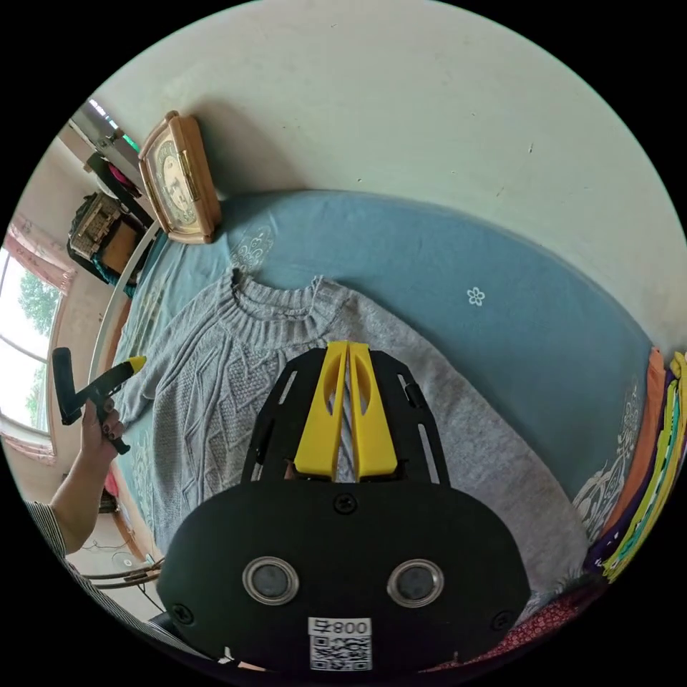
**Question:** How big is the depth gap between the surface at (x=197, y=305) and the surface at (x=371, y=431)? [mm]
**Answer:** by 329 mm

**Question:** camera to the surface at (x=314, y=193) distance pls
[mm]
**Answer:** 393 mm or so.

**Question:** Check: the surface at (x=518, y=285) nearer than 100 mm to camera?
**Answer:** Nope

